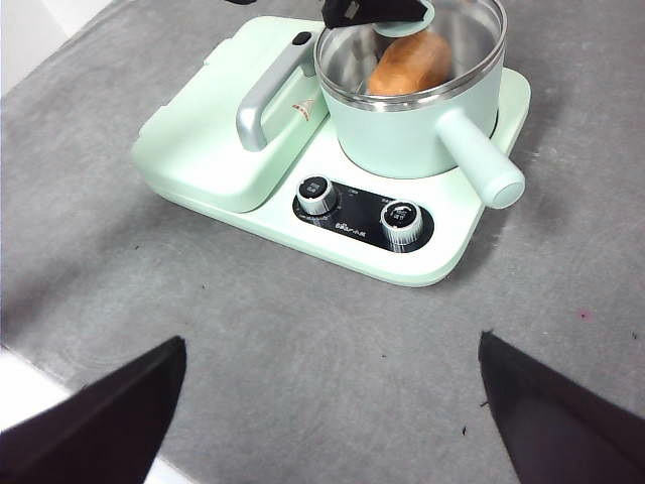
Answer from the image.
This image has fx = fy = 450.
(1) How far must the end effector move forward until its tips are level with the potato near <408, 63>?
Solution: 29.2 cm
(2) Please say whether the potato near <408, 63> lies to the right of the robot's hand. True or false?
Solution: True
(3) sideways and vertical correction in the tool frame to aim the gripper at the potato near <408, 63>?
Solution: Right 6.3 cm, up 7.3 cm
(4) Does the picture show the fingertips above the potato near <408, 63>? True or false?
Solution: False
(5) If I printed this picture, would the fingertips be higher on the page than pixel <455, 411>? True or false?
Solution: True
